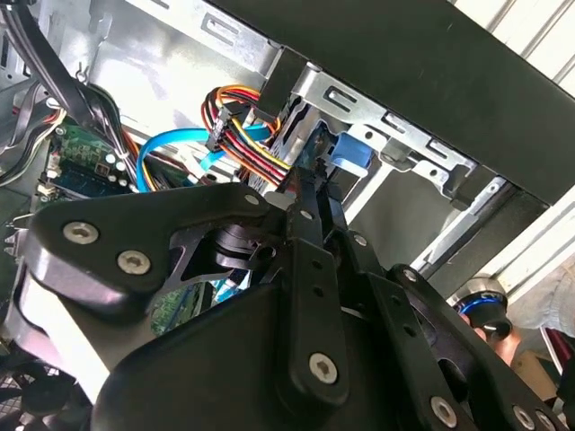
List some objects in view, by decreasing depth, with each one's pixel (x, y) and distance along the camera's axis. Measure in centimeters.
green circuit board: [173, 309]; 40.6 cm
green circuit board: [79, 146]; 29.7 cm
multicolored wire bundle: [37, 136]; 28.4 cm
blue cable: [207, 162]; 25.0 cm
black cable: [105, 105]; 22.6 cm
black cable: [24, 114]; 21.2 cm
blue cable: [260, 132]; 21.0 cm
multicolored wire bundle: [235, 142]; 15.5 cm
blue plastic latch: [350, 154]; 15.0 cm
black cable: [23, 32]; 15.0 cm

